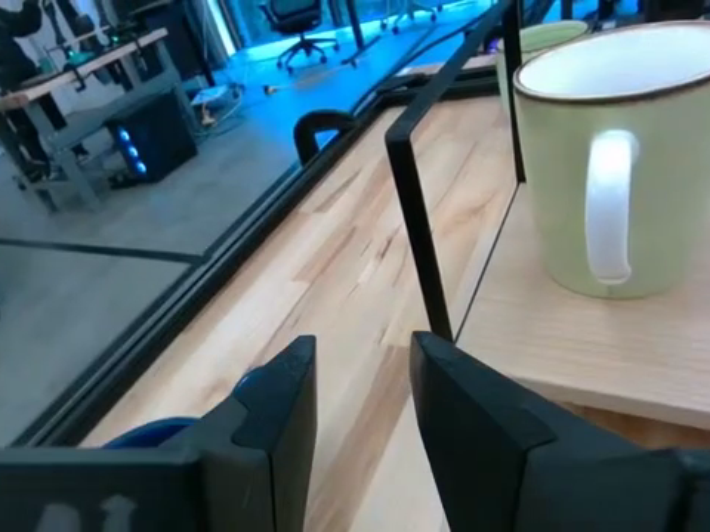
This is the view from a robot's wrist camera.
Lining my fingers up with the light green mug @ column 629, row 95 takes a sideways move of 11.6 cm right.
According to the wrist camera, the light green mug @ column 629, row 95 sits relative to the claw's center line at 5.7 cm up.
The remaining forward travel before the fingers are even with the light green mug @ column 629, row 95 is 10.9 cm.
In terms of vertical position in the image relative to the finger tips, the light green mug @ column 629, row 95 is further up.
